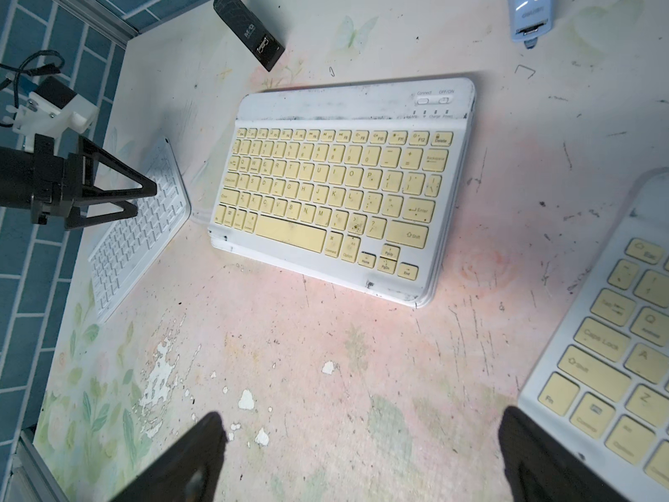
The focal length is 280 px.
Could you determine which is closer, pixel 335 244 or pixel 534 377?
pixel 534 377

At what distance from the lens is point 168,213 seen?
40.8 cm

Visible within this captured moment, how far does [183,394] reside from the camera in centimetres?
32.7

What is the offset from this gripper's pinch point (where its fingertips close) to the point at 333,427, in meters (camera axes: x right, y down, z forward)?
(-0.008, 0.078, 0.129)

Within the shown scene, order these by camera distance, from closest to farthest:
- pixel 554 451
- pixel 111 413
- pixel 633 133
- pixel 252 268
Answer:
1. pixel 554 451
2. pixel 633 133
3. pixel 252 268
4. pixel 111 413

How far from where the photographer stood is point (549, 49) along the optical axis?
0.604 feet

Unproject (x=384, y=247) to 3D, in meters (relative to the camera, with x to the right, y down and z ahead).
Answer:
(0.037, -0.002, 0.205)

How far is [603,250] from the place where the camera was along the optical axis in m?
0.151

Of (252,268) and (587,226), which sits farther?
(252,268)

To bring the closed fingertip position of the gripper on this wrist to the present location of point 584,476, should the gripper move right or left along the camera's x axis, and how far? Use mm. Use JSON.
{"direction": "right", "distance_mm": 50}

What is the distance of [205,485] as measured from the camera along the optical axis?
0.277 ft

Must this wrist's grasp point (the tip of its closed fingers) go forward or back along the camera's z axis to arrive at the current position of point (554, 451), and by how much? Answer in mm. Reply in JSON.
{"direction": "back", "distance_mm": 27}

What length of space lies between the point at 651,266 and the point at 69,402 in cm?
71.4

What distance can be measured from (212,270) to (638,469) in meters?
0.370

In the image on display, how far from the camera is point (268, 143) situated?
0.963ft

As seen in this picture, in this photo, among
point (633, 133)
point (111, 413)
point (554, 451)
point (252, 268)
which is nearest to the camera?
point (554, 451)

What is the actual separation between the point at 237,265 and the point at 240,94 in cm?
20.2

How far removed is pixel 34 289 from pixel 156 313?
34.6 centimetres

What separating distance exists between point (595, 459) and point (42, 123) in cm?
50.1

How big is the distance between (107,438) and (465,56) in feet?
1.913

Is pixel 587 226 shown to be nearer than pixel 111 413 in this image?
Yes

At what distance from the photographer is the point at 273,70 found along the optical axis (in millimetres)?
338

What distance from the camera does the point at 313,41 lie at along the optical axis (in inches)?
12.22

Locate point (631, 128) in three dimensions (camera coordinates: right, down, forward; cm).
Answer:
(17.3, -6.7, 15.3)

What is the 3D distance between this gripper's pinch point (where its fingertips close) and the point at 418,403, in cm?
12.0

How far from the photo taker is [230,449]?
276 mm

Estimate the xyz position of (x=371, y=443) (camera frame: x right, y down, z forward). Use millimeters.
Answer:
(28, 133, 203)
